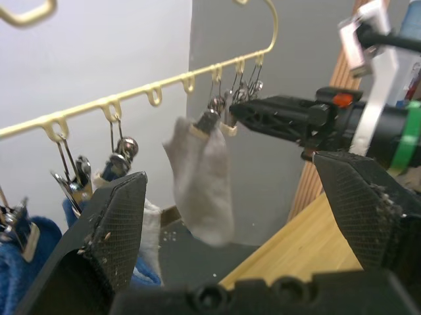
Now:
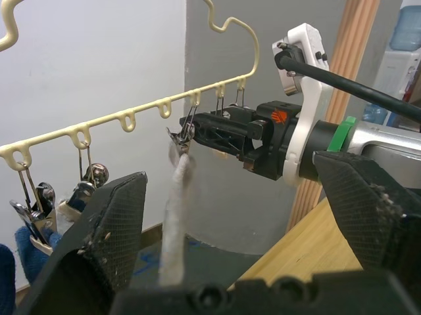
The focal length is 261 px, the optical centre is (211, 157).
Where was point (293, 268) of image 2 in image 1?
[296, 255]
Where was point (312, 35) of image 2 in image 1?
moved
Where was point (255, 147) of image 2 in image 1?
moved
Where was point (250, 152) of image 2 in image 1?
moved
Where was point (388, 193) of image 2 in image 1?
on the gripper
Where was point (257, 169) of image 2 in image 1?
moved
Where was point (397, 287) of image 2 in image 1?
on the gripper
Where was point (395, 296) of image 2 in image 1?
on the gripper
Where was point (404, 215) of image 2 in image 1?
on the gripper
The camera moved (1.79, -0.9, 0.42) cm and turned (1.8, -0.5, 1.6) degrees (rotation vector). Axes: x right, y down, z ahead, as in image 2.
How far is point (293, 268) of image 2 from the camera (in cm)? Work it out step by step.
Same point in image 1: (296, 255)
Lens distortion: small
Without the rotation = (296, 255) rotated by (-1.8, 0.5, -1.6) degrees = (302, 262)
Parallax in x = 302 - 293 = 9 px, too small to triangulate
Depth by eye ≈ 42.6 cm
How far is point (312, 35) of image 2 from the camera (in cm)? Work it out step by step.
Same point in image 1: it moved, so can't triangulate
Depth by eye ≈ 17.6 cm
